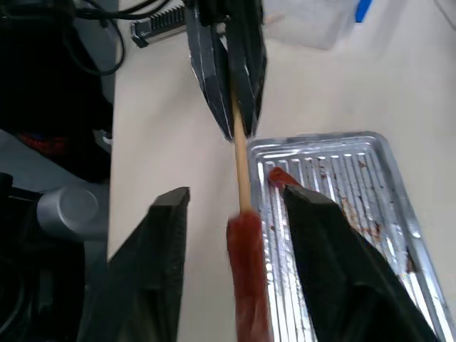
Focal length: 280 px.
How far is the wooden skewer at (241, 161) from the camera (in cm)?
11.5
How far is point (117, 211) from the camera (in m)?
0.282
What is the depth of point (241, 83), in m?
0.115
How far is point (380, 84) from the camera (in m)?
0.301
